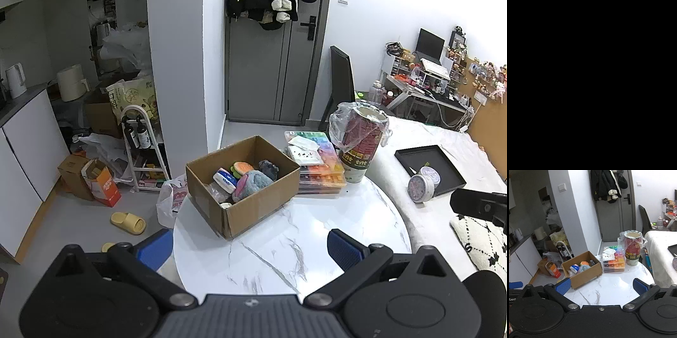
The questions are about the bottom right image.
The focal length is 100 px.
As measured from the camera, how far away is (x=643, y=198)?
4.767 ft

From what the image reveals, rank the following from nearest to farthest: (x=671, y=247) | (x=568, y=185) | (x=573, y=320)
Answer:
(x=573, y=320), (x=568, y=185), (x=671, y=247)

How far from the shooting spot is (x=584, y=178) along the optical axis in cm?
115.4

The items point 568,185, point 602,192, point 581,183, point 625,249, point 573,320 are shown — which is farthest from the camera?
point 602,192

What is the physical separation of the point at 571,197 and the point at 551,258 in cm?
112.4

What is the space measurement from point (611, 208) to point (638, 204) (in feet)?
1.805

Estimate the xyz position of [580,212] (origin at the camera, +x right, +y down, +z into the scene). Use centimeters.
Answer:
(-16.2, -50.0, 108.4)

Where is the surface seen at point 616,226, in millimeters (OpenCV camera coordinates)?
(490, -598, 1981)

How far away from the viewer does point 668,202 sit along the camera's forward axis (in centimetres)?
123.2

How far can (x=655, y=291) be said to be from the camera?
6.7 centimetres

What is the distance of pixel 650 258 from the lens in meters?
1.146

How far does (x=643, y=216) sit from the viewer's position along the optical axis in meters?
1.428

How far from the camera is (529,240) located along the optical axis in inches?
63.87

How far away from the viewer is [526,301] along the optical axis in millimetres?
53

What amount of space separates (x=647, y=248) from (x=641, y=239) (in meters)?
0.987

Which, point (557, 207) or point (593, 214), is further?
point (593, 214)

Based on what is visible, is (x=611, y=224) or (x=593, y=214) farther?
(x=611, y=224)

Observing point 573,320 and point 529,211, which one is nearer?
point 573,320

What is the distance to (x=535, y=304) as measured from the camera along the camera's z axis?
0.171ft

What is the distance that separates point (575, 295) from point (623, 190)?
1839 millimetres

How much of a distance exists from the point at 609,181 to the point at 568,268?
1476mm

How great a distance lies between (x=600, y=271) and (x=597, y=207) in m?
1.644

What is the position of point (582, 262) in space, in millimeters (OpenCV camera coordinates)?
(-68, 55, 630)
